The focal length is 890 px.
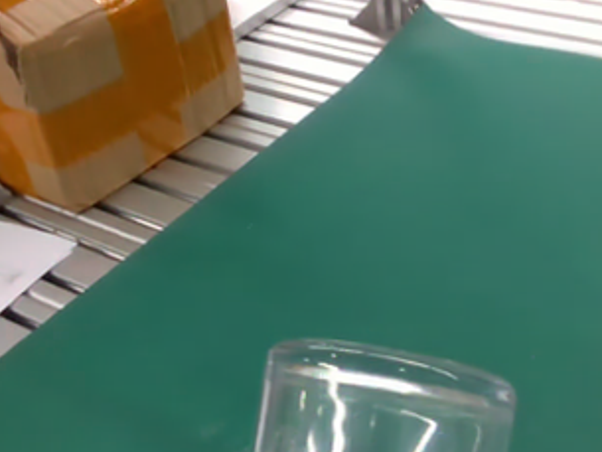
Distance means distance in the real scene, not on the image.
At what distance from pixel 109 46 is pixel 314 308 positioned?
25.1 cm

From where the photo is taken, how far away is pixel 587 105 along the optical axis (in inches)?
28.61

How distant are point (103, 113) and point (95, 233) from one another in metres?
0.09

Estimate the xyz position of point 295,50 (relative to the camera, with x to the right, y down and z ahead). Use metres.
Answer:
(-0.005, -0.170, 0.881)

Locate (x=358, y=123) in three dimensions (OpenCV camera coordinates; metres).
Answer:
(0.048, -0.086, 0.751)

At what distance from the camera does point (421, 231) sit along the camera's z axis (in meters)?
0.62

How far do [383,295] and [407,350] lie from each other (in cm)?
5.3

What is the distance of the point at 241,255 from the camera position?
0.63 metres

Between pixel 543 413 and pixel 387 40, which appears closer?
pixel 543 413

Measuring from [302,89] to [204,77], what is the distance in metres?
0.10

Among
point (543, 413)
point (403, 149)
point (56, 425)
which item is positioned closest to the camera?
point (543, 413)

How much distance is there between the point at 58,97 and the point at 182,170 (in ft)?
0.39

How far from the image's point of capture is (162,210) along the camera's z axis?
27.23 inches

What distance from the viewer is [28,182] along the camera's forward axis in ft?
2.33

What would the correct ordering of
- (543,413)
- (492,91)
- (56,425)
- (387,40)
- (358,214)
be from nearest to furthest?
(543,413), (56,425), (358,214), (492,91), (387,40)

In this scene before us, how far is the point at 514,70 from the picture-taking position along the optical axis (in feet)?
2.59

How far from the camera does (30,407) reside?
0.54m

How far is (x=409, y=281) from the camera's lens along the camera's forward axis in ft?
1.92

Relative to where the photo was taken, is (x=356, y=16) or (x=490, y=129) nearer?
(x=490, y=129)

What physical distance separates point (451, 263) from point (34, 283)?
0.29 m

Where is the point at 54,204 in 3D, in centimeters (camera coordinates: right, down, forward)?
(-19.2, -1.6, 71.4)

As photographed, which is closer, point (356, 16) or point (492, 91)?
point (492, 91)

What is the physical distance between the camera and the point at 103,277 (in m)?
0.63
